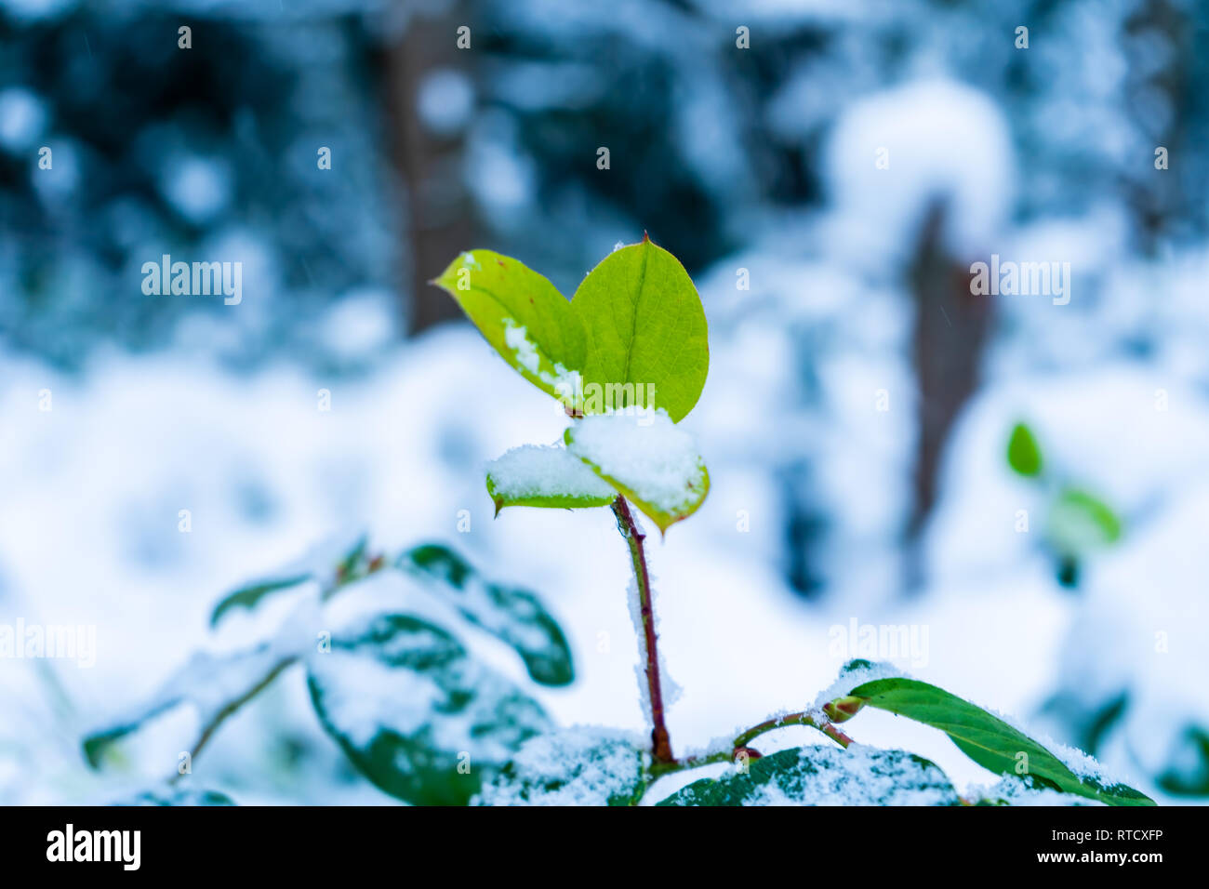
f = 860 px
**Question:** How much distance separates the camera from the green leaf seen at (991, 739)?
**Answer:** ~23.1 centimetres

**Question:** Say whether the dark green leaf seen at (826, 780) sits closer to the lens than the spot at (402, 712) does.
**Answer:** yes

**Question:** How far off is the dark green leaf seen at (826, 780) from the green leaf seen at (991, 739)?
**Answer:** ~4.5 centimetres

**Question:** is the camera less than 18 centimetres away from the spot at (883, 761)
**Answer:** no

